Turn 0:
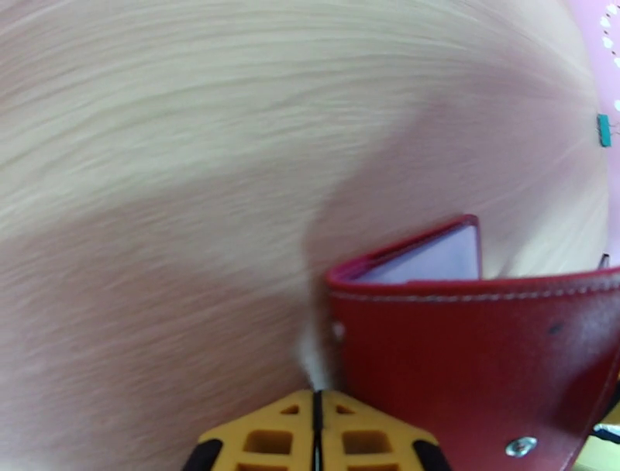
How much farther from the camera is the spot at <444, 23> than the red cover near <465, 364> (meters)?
Close to 0.038 metres.

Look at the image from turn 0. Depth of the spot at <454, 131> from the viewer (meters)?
The spot at <454, 131> sits about 0.112 metres away.

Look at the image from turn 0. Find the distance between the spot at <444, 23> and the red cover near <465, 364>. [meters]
Around 0.128 metres, point to point.

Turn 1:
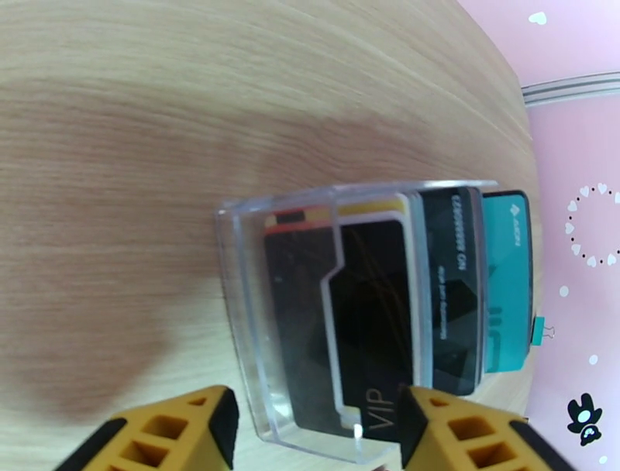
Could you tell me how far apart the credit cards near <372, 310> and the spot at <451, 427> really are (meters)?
About 0.047 metres, straight-line.

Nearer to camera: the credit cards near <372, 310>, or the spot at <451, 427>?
Closer: the spot at <451, 427>

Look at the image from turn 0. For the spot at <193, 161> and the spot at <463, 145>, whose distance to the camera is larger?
The spot at <463, 145>, it's more distant.

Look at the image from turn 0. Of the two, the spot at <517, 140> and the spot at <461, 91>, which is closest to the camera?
The spot at <461, 91> is closer to the camera.

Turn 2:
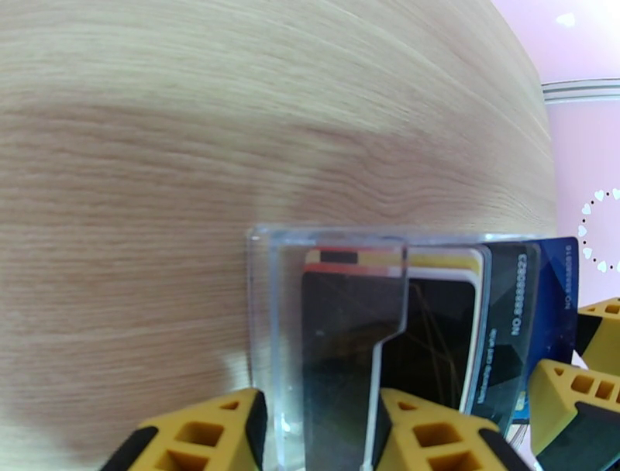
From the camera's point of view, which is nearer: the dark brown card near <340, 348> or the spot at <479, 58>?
That would be the dark brown card near <340, 348>.

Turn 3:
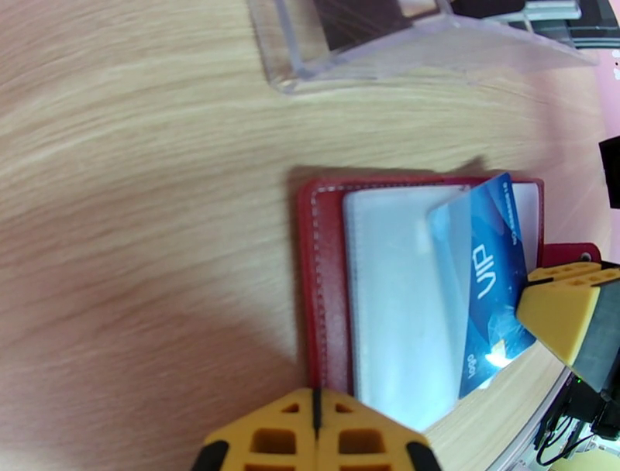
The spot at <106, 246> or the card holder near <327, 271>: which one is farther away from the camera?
The card holder near <327, 271> is further.

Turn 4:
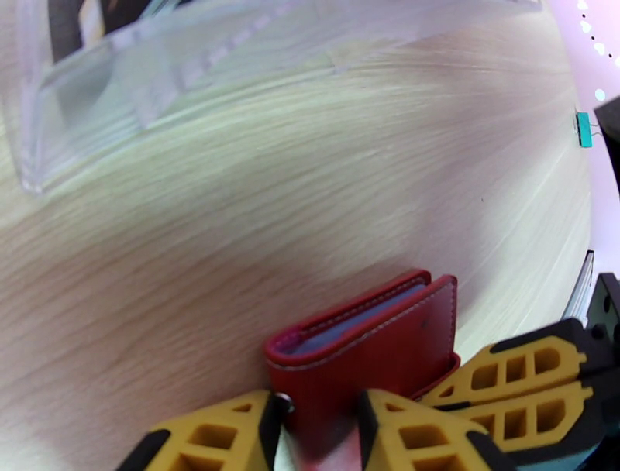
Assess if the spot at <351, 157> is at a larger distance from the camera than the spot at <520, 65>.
No

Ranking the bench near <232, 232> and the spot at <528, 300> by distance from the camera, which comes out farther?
Farther: the spot at <528, 300>

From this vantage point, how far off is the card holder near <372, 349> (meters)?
Depth: 0.091 metres.

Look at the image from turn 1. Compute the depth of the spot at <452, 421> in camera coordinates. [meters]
The camera is 0.068 metres from the spot at <452, 421>.

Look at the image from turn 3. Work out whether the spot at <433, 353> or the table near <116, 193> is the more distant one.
The spot at <433, 353> is the farther one.

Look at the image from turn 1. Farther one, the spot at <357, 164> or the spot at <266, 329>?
The spot at <357, 164>, by depth.

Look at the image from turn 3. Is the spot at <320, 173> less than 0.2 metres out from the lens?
Yes

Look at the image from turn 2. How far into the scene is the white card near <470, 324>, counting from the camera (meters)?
0.086 metres, roughly.

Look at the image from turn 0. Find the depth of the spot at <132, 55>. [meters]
The camera is 0.056 metres from the spot at <132, 55>.

